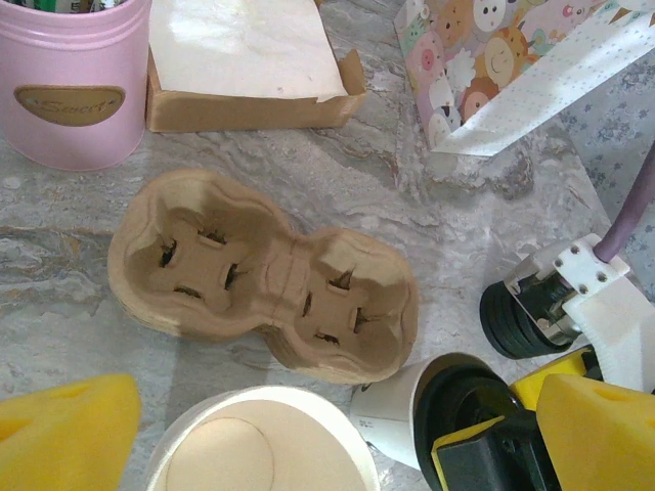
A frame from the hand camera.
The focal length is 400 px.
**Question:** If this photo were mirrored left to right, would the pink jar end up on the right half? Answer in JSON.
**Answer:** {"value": "yes"}

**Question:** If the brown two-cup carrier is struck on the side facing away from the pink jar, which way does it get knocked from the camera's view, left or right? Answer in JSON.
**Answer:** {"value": "left"}

